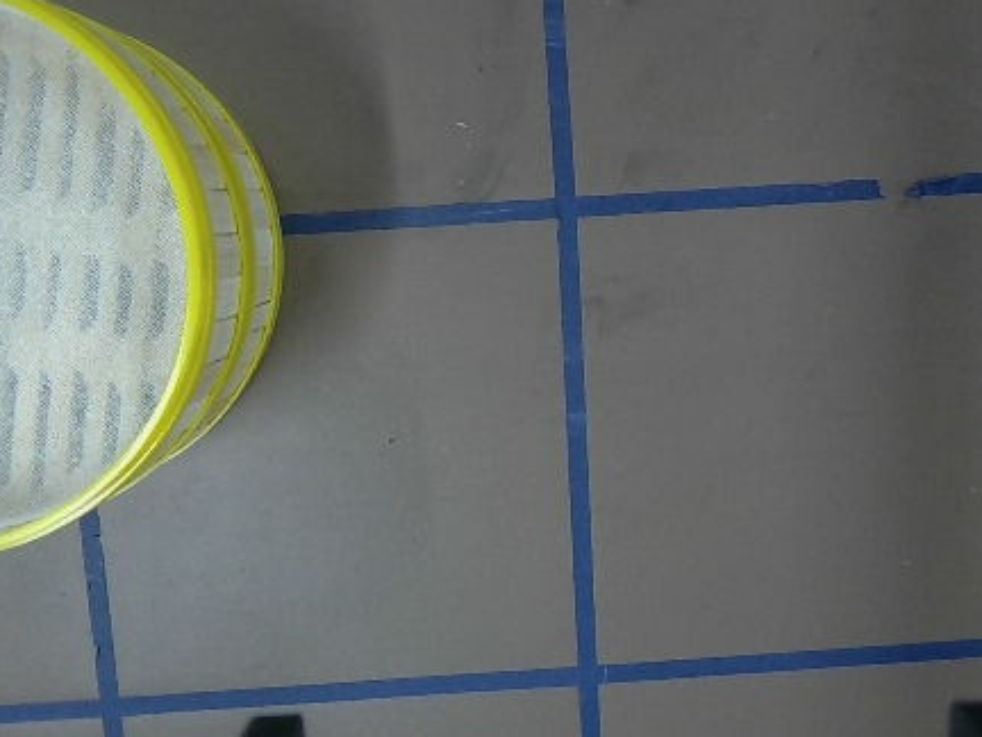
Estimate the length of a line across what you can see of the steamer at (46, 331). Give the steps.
Physical span ≈ 19.6 cm
Edges: (46, 1), (46, 535)
Span in the image = 535 - 1 = 534 px
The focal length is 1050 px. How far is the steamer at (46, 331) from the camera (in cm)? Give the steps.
Distance from the camera = focal length * physical span / span in the image = 1050 * 19.6 / 534 = 38.5 cm
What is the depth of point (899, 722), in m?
0.546
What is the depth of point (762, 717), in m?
0.544
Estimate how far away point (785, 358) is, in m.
0.519
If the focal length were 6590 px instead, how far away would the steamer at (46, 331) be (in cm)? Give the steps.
Distance from the camera = focal length * physical span / span in the image = 6590 * 19.6 / 534 = 241.9 cm
